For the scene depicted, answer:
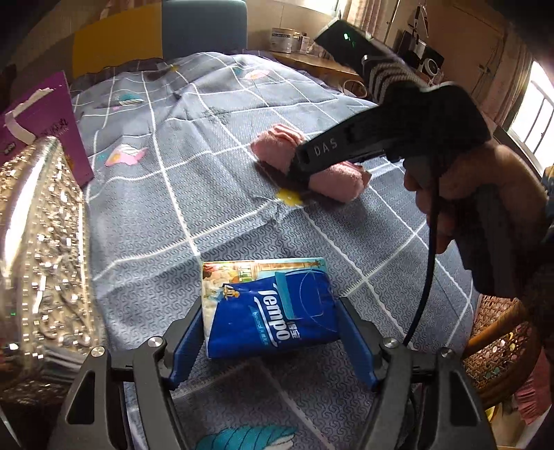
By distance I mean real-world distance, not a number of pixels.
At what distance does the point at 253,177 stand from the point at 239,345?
0.576 ft

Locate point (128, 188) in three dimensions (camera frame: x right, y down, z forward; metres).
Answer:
(-0.152, -0.056, 0.183)

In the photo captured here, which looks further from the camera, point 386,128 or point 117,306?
point 117,306

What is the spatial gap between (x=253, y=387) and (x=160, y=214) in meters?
0.160

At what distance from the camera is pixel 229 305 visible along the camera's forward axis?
0.098 m

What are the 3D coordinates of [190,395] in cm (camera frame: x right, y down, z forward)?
(-5.0, 9.4, 9.8)

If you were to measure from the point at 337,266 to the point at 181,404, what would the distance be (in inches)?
6.10

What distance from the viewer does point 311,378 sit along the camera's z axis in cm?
11.5

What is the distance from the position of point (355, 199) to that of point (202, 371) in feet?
0.713

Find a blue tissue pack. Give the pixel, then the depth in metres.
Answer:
(268,308), 0.099 metres

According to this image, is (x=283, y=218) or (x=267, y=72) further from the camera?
(x=267, y=72)

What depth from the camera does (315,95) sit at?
395 millimetres

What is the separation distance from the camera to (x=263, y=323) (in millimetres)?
95

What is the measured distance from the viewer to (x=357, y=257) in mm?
177

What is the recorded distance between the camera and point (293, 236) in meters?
0.181

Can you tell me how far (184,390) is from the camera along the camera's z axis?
9.9 centimetres

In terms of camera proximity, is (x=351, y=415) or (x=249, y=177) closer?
(x=351, y=415)

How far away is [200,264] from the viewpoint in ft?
0.506
